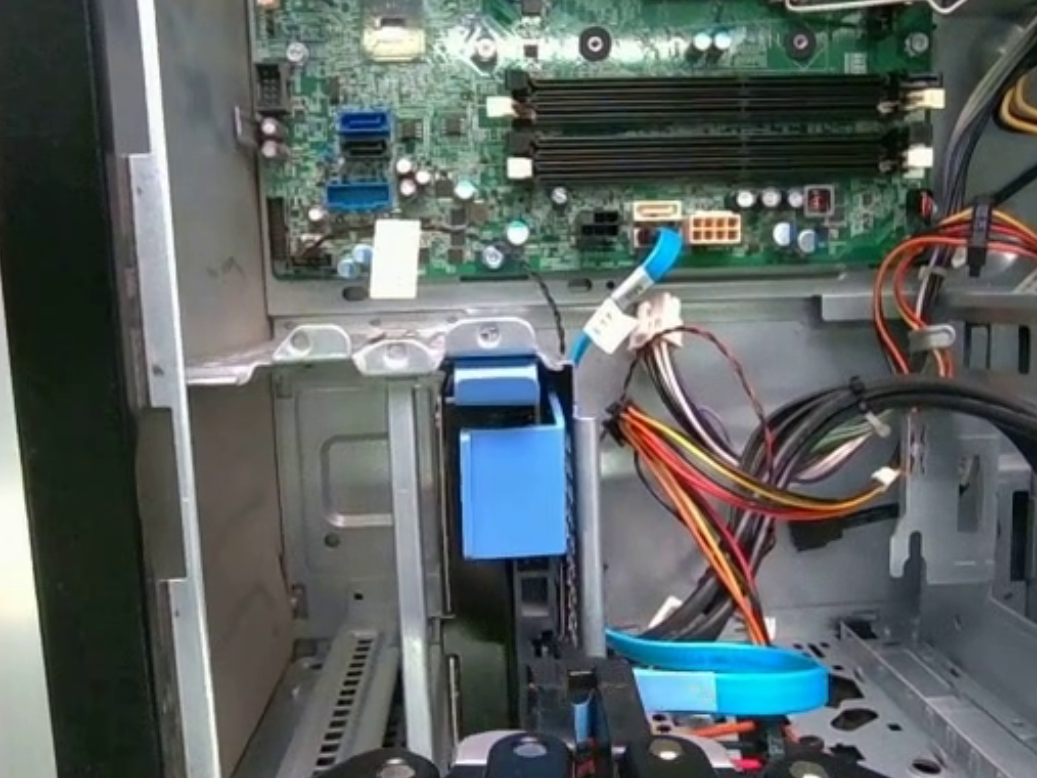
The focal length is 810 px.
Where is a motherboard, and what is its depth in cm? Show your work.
Location: (551, 72)
Endpoints: (254, 78), (931, 78)
Span in the image = 931 - 254 = 677 px
Actual span: about 23.7 cm
Depth = focal length * actual span / span in the image = 810 * 23.7 / 677 = 28.4 cm
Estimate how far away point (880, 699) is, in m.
0.279
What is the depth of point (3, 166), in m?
0.132
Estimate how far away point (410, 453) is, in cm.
16.2
